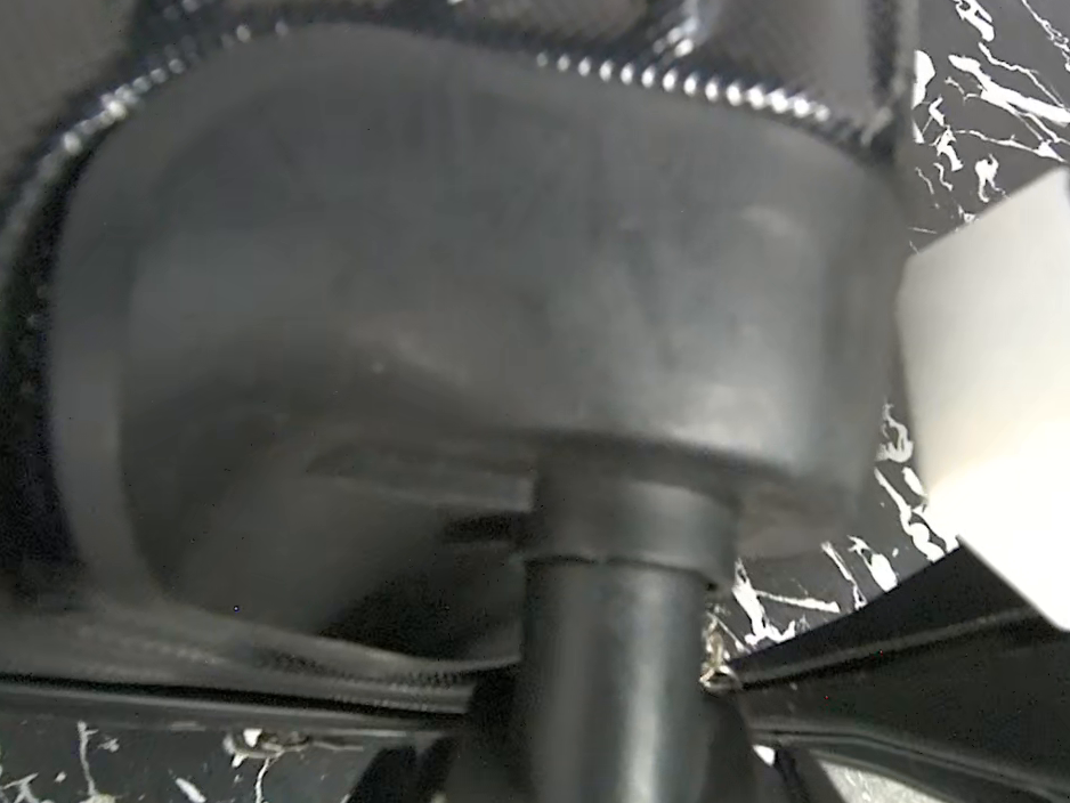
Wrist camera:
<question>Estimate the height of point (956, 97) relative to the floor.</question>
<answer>0.0 cm.</answer>
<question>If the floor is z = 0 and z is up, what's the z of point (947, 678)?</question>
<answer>14.1 cm.</answer>
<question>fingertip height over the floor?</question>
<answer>15.9 cm.</answer>
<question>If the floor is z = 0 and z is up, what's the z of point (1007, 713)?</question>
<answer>14.8 cm.</answer>
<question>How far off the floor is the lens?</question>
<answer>26.5 cm.</answer>
